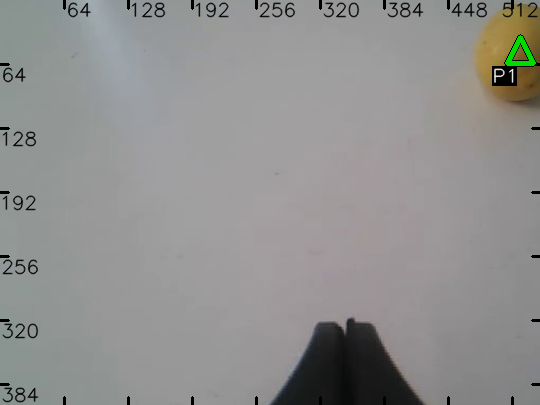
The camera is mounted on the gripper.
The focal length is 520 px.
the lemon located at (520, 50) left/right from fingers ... right 4.3 inches
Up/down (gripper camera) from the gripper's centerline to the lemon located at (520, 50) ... up
